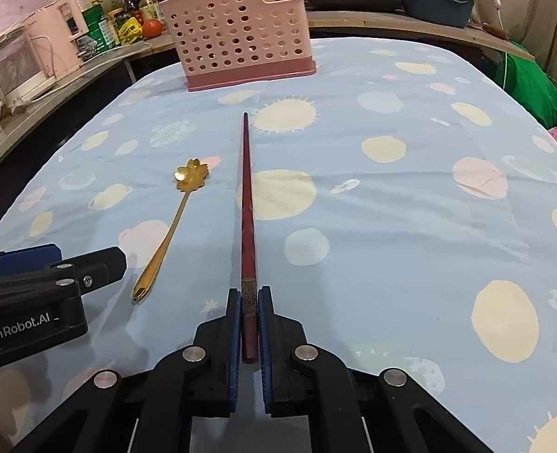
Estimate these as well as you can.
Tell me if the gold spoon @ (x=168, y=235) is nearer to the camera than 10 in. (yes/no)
Yes.

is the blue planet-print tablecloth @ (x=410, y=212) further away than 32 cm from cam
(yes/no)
No.

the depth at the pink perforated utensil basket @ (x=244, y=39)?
Approximately 30.5 cm.

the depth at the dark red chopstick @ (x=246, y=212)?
Approximately 16.6 cm.

